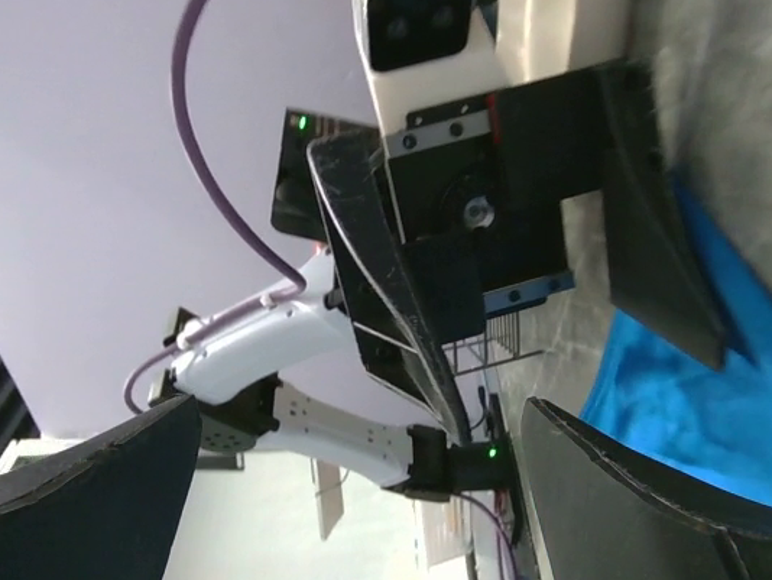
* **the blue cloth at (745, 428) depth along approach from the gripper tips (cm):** 2.1
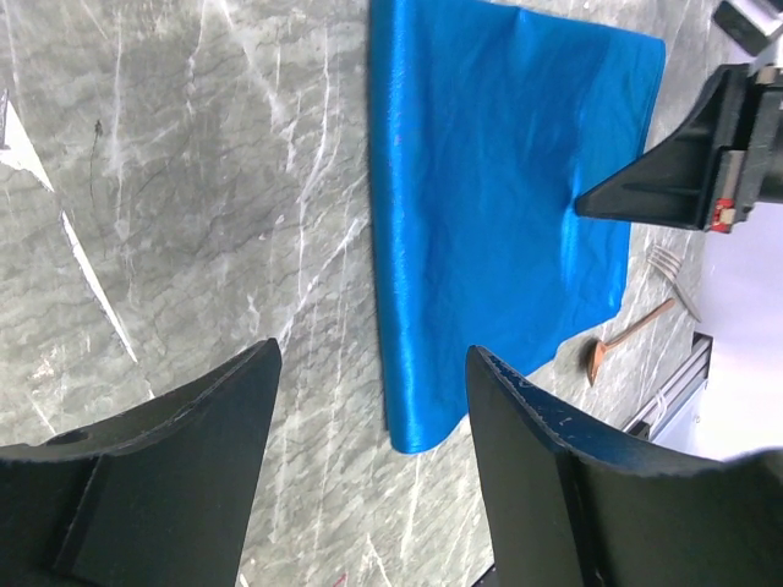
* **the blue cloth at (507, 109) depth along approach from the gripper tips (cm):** 19.2
